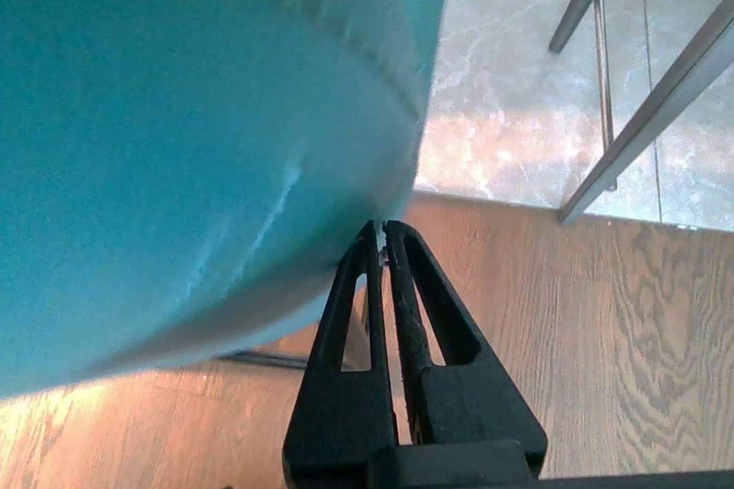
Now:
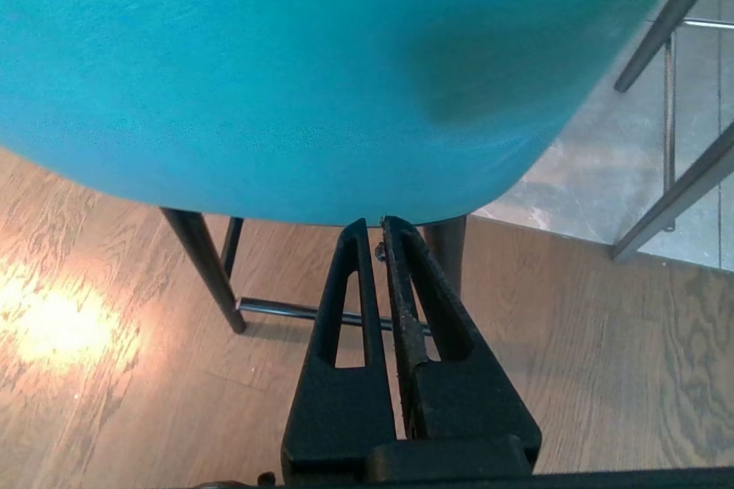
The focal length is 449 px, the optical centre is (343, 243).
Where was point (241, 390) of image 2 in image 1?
[194, 400]
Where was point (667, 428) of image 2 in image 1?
[623, 384]
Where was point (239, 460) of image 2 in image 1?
[199, 474]
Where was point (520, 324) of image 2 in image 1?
[476, 297]
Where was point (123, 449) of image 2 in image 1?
[70, 481]
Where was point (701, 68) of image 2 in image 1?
[629, 24]
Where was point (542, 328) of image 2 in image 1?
[498, 299]
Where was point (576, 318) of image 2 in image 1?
[530, 285]
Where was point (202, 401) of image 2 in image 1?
[153, 417]
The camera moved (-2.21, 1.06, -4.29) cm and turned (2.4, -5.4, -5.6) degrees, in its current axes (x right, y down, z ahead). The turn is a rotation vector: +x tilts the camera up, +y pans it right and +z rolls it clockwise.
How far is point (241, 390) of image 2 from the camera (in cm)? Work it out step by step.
Match in image 1: (194, 400)
Lens distortion: small
Corrected for the turn = (194, 400) rotated by (-2.4, 5.4, 5.6) degrees = (223, 404)
Disparity in x = 223 - 241 = -18 px
Pixels from centre = 223 - 343 = -120 px
Depth = (focal length * move right - pixels from centre * move ahead) / disparity = (449 * (-2.21) - (-120) * (-4.29)) / (-18) = (-992.29 - 514.8) / (-18) = -1507.09 / (-18) = 83.7 cm
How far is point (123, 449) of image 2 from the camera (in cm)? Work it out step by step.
Match in image 1: (70, 481)
Lens distortion: small
Corrected for the turn = (70, 481) rotated by (-2.4, 5.4, 5.6) degrees = (98, 467)
Disparity in x = 98 - 123 = -25 px
Pixels from centre = 98 - 343 = -245 px
Depth = (focal length * move right - pixels from centre * move ahead) / disparity = (449 * (-2.21) - (-245) * (-4.29)) / (-25) = (-992.29 - 1051.05) / (-25) = -2043.34 / (-25) = 81.7 cm
